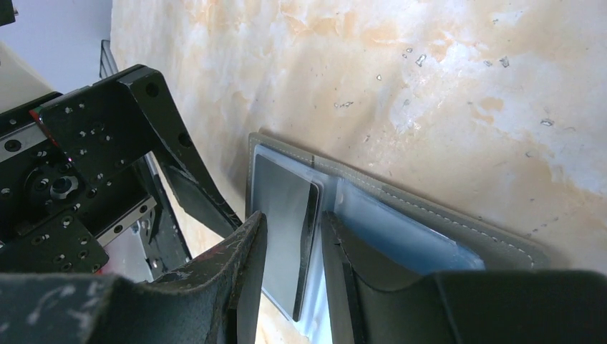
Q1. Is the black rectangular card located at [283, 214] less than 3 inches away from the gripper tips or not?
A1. Yep.

